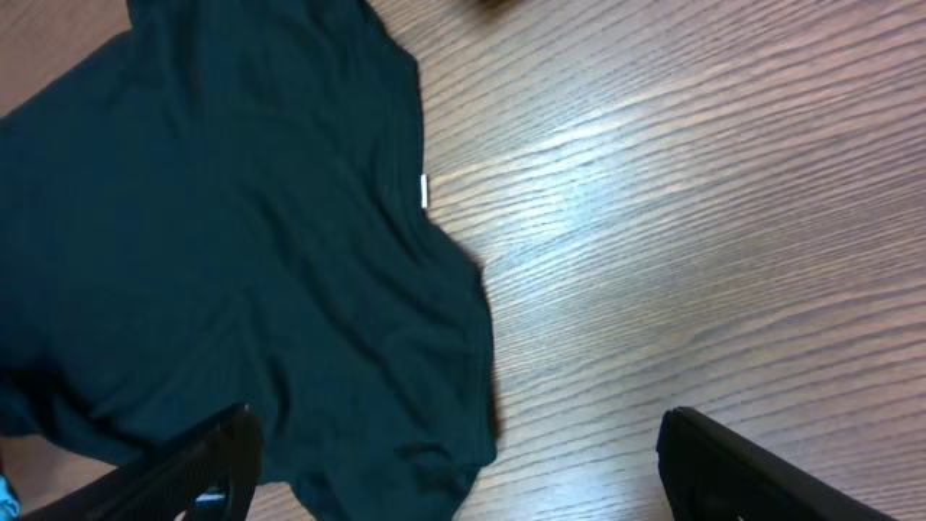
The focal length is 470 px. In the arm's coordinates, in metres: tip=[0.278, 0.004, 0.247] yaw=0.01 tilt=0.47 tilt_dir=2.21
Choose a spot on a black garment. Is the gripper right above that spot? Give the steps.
Black garment: pixel (233, 272)
Spot straight below the gripper: (562, 288)
Gap right in the picture ≈ -0.296 m
Gap up in the picture ≈ 0.001 m
Picture right, in the arm's axes = (cos(yaw), sin(yaw)) = (cos(0.01), sin(0.01)) = (1.000, 0.010)
Picture up, in the arm's axes = (-sin(yaw), cos(yaw)) = (-0.010, 1.000)
Move = gap right * picture right + gap up * picture up = -0.296 * (1.000, 0.010) + 0.001 * (-0.010, 1.000) = (-0.296, -0.002) m
New position = tip + move = (0.278, 0.004) + (-0.296, -0.002) = (-0.018, 0.002) m
Distance to move = sqrt((-0.296)^2 + (-0.002)^2) = 0.296 m
Lined up (within 0.02 m)? 0.296 >= 0.02, so no
